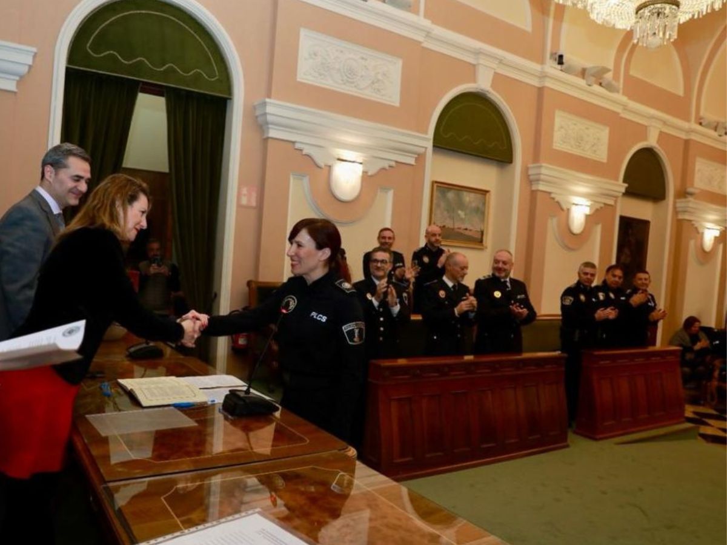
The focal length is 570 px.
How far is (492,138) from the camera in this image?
24.4 feet

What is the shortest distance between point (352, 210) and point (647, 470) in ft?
11.6

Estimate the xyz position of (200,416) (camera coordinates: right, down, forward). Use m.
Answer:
(-0.56, 0.50, 1.98)

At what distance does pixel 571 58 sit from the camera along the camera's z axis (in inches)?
314

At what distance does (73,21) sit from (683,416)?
6.63 meters

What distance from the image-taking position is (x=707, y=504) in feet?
12.3

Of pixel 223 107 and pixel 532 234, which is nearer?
pixel 223 107

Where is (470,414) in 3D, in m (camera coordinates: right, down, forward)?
(0.74, 0.98, 3.97)

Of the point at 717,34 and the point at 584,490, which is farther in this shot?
the point at 717,34

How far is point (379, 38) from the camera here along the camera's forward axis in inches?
237

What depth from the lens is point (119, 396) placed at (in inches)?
85.1

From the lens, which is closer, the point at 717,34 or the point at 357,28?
the point at 357,28

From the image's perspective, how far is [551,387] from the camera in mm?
4535

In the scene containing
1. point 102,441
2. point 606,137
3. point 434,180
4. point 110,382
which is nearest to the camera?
point 102,441

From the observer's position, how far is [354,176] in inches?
234

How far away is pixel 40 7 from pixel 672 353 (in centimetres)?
645

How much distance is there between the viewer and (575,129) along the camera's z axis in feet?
26.7

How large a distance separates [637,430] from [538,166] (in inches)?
147

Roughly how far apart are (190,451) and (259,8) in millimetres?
4889

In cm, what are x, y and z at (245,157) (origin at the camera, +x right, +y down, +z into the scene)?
(-113, -110, 549)

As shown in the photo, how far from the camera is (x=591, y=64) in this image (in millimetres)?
8219

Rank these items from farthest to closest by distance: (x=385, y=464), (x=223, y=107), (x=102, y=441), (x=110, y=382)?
1. (x=223, y=107)
2. (x=385, y=464)
3. (x=110, y=382)
4. (x=102, y=441)

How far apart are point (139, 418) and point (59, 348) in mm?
842
